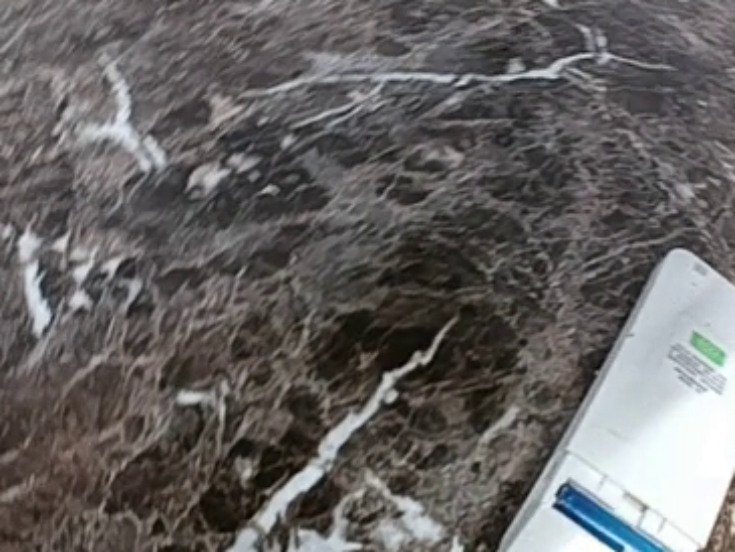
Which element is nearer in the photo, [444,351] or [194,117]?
[444,351]

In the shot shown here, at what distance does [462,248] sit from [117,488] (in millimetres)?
139

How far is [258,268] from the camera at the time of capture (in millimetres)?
221

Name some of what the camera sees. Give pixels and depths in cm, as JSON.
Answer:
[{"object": "remote control", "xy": [667, 434], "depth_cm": 19.5}]

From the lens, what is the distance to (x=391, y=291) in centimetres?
22.6

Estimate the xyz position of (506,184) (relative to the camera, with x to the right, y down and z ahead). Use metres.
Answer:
(0.054, -0.036, 0.263)

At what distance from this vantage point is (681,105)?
322 millimetres

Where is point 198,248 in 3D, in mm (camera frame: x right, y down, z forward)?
(-55, -9, 221)

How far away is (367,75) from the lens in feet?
0.930

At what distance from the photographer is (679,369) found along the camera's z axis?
0.684 feet

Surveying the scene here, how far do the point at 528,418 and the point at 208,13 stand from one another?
0.218m

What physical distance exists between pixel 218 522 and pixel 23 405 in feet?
0.219

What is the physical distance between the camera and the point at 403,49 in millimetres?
298

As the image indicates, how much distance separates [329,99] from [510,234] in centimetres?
9.0

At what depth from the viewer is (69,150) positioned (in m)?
0.234

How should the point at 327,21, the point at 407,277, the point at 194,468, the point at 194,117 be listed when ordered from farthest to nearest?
the point at 327,21 → the point at 194,117 → the point at 407,277 → the point at 194,468

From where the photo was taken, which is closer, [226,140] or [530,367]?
[530,367]

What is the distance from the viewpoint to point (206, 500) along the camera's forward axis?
0.177 metres
